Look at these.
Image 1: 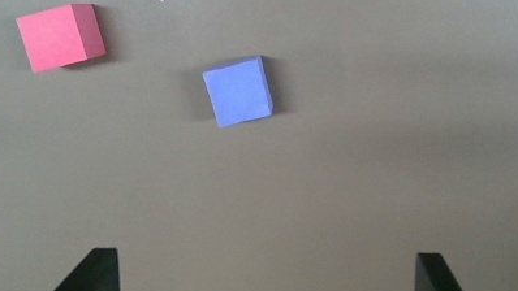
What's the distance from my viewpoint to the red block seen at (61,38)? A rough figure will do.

Around 52 centimetres.

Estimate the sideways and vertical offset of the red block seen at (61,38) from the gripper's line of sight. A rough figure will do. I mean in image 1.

Just 24 centimetres to the left and 8 centimetres up.

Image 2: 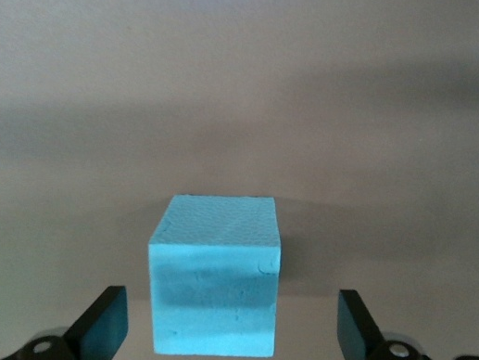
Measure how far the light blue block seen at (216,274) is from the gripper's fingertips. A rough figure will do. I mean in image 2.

2 centimetres, roughly.

